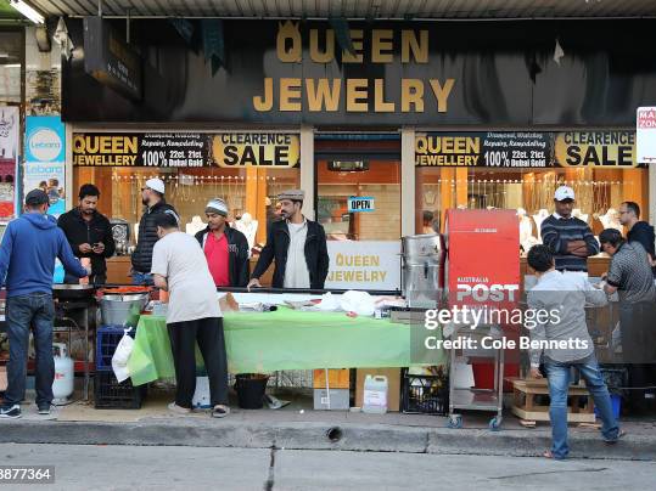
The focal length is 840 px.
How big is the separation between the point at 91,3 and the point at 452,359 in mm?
6605

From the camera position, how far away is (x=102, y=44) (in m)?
9.34

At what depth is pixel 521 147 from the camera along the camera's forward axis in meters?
11.4

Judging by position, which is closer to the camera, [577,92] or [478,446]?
[478,446]

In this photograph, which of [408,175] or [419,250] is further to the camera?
[408,175]

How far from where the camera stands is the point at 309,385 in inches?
340

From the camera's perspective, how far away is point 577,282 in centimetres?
671

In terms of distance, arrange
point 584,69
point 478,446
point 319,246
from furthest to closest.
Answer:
point 584,69 → point 319,246 → point 478,446

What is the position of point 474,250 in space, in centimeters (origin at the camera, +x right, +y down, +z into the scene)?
(128, 5, 732)

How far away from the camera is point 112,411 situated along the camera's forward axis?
7611mm

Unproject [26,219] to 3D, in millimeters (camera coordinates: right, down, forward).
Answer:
(-2711, -235, 7570)

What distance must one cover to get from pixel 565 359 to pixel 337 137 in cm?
565

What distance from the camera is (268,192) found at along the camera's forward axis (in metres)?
11.5

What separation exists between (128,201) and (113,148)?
0.73 meters

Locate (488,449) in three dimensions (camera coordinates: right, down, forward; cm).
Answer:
(136, 173, 706)

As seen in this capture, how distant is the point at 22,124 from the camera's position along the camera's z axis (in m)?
11.3

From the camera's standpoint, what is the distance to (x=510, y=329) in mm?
7347

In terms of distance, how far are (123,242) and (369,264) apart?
3.72 m

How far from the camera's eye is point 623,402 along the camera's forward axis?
8.05 meters

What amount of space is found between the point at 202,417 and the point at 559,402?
3085 millimetres

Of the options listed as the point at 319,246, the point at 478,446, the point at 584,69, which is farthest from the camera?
the point at 584,69

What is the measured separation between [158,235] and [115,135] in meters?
3.99

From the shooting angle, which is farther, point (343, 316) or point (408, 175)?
point (408, 175)
